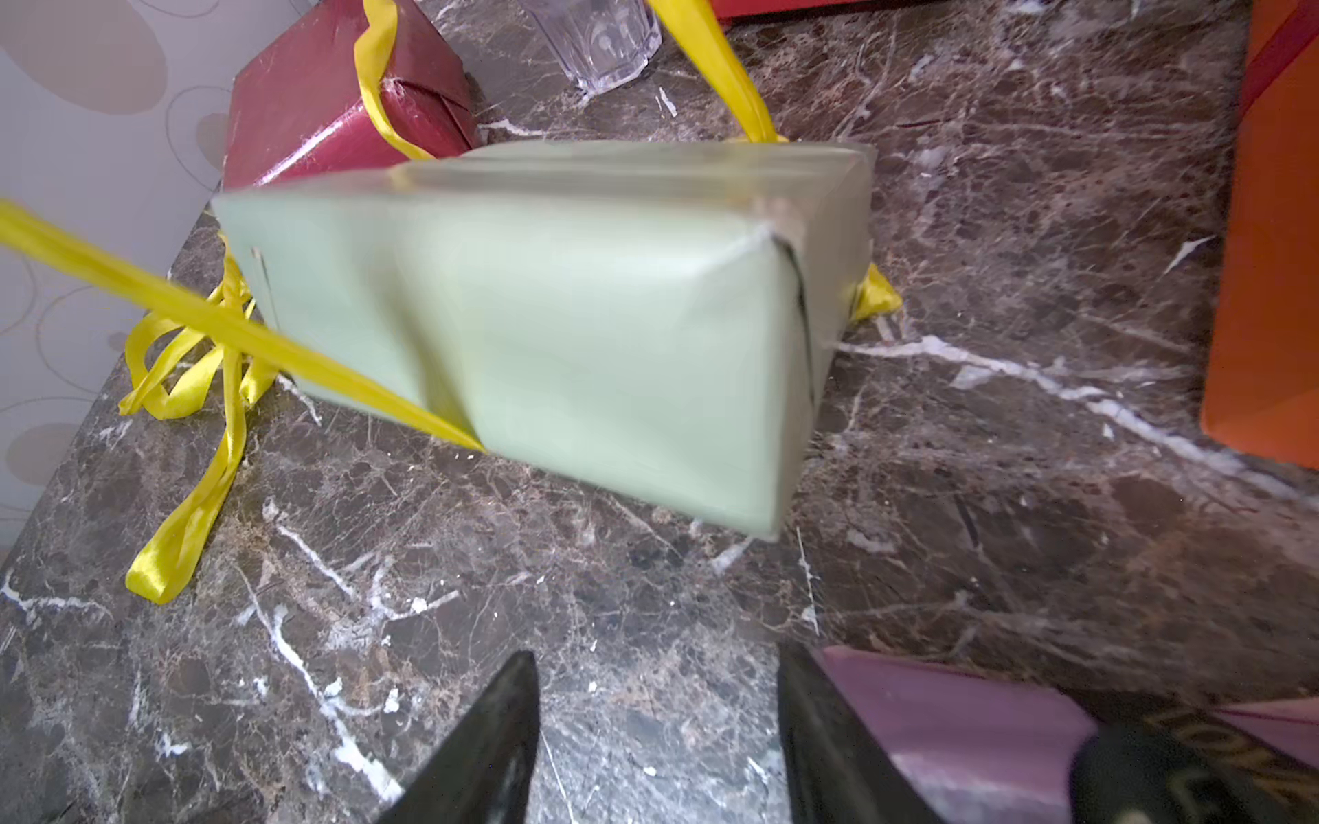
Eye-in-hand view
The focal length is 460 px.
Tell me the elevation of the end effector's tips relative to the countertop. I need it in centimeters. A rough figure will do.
9 cm.
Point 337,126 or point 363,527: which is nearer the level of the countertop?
Point 363,527.
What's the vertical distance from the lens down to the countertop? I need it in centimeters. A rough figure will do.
19 cm.
